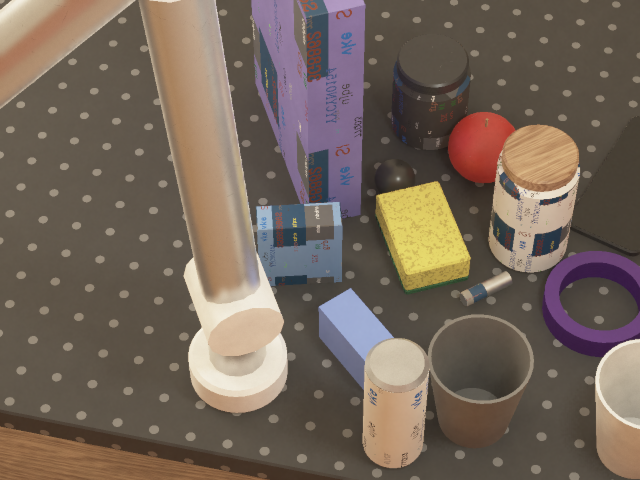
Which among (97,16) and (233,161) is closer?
(97,16)

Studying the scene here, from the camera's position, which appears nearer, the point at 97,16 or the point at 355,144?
the point at 97,16

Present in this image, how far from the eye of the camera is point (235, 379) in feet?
5.129

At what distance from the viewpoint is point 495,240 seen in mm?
1660

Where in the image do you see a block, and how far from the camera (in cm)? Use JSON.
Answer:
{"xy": [350, 331], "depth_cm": 157.6}

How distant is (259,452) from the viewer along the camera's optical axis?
61.41 inches

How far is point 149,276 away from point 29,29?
520 millimetres

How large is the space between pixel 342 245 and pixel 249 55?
0.857ft

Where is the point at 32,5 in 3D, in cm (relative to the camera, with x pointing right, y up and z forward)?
(-19.1, 15.5, 118.0)

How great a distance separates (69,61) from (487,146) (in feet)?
1.483

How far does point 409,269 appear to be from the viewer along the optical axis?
1.633 metres

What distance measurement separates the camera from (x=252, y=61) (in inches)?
72.16

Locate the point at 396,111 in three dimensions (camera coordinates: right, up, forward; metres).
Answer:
(0.075, 0.126, 1.740)

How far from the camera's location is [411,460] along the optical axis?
5.066 feet

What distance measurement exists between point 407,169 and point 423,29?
0.723 ft

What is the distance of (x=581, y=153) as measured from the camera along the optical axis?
1.759 m

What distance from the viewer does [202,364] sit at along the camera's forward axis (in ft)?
5.160
